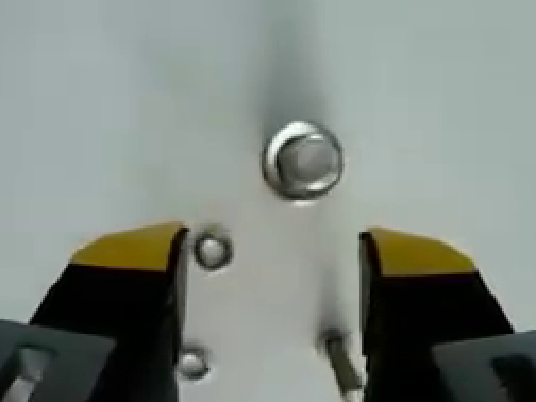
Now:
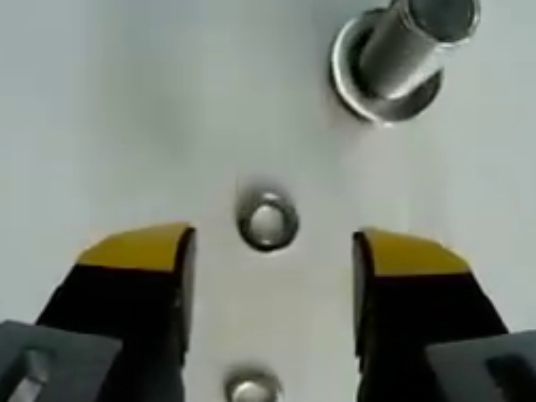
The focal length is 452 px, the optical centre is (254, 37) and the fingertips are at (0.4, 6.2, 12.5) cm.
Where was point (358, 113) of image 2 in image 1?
[279, 188]
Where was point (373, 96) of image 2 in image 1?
[290, 182]
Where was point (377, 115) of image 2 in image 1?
[291, 193]
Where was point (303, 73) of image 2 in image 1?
[251, 143]
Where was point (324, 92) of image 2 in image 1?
[262, 164]
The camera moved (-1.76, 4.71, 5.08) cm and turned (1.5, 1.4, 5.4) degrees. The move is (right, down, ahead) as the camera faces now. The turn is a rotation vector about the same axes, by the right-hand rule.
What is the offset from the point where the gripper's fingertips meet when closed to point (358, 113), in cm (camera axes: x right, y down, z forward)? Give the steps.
Same point in image 1: (279, 188)
Lens distortion: too large to triangulate
Depth ~ 13.3 cm
Right of the camera ~ 3.2 cm
Down from the camera ~ 2.3 cm
Offset = (right, down, depth) - fingertips = (3.2, 2.3, 13.3) - (0.4, 6.2, 12.5) = (2.8, -3.9, 0.8) cm
Between the fingers? no
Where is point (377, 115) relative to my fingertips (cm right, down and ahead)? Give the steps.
Same point in image 1: (291, 193)
Lens distortion: too large to triangulate
Depth ~ 13.1 cm
Right of the camera ~ 3.7 cm
Down from the camera ~ 2.4 cm
Offset = (right, down, depth) - fingertips = (3.7, 2.4, 13.1) - (0.4, 6.2, 12.5) = (3.3, -3.8, 0.6) cm
Between the fingers? no
